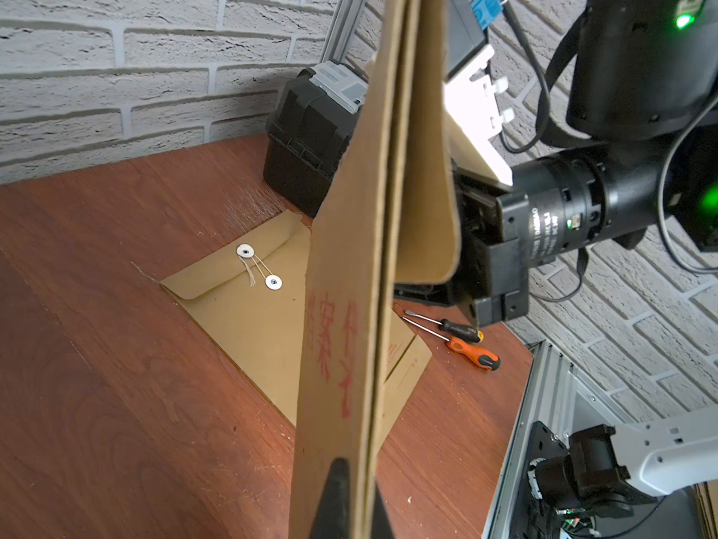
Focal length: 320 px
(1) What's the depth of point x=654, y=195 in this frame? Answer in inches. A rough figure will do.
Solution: Maybe 8in.
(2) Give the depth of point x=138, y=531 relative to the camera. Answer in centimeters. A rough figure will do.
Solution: That's 27cm.
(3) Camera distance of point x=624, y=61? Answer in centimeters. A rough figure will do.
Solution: Estimated at 17cm.
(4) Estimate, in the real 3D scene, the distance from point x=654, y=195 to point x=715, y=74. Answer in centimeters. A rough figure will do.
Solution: About 6cm apart.
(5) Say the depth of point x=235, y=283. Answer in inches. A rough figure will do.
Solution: About 17in.
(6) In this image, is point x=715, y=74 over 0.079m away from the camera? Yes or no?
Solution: yes
